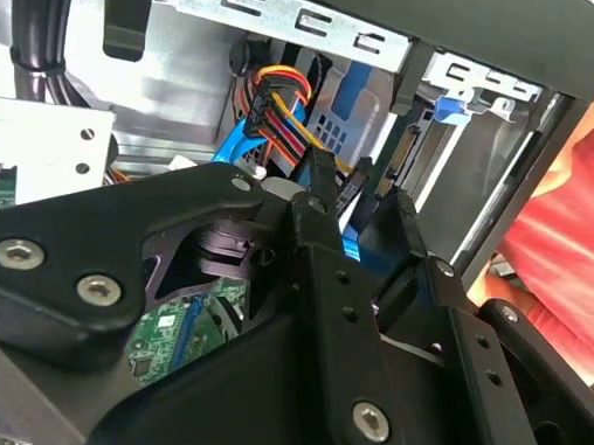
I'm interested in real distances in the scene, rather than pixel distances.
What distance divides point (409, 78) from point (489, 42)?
0.113ft

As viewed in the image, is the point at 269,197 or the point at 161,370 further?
the point at 161,370

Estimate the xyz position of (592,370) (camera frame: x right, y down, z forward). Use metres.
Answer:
(0.471, 0.237, 0.712)

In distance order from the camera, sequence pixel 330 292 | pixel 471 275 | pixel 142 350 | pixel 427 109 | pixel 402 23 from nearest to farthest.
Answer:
pixel 330 292 < pixel 402 23 < pixel 427 109 < pixel 471 275 < pixel 142 350

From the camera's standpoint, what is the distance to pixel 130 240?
3.16 inches

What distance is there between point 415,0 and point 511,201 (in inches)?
5.66

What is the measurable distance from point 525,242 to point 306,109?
0.608m

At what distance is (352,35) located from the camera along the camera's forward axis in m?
0.137

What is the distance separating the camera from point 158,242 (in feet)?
0.288

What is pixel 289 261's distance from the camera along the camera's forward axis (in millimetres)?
103

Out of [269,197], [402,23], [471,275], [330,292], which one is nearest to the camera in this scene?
[330,292]

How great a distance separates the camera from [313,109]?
0.798 ft

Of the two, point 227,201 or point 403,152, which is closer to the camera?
point 227,201

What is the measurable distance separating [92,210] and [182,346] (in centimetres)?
35.5

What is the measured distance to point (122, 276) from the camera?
73 mm

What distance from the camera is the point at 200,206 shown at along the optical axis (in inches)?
3.83

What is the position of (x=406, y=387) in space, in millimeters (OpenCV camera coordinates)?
(19, 29, 80)

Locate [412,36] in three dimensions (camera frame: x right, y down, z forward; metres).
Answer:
(0.037, -0.060, 0.147)

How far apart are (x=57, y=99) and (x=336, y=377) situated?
123 mm

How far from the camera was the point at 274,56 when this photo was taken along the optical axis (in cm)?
27.2

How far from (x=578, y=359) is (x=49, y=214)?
32.99 inches

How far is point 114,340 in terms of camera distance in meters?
0.066

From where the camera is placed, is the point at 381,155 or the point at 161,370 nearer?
the point at 381,155
